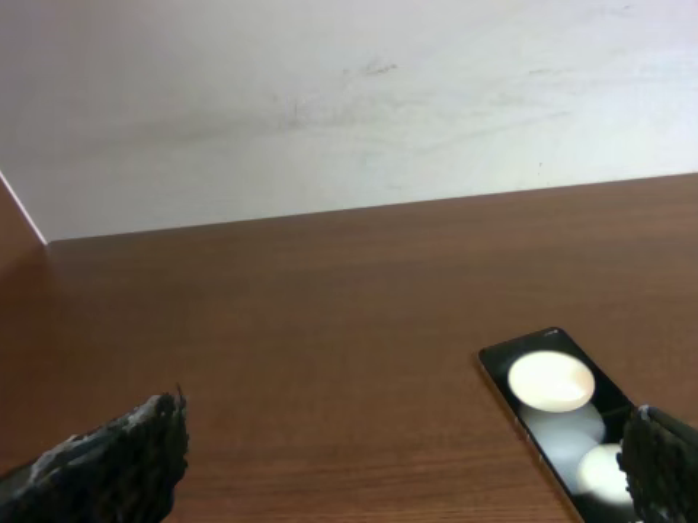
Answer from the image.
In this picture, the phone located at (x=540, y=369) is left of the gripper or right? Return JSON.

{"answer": "right"}

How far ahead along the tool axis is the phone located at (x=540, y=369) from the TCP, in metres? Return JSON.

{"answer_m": 0.203}

